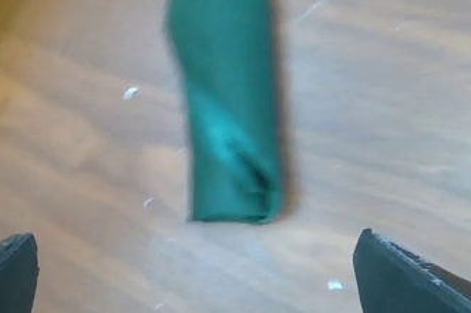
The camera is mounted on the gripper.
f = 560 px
**Question:** What is the lateral distance, with direction, from the gripper tips to the green napkin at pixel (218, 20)?
**Answer:** 0.014 m right

**Question:** How far must I push the gripper forward so the fingertips line up with the green napkin?
**Answer:** 0.241 m

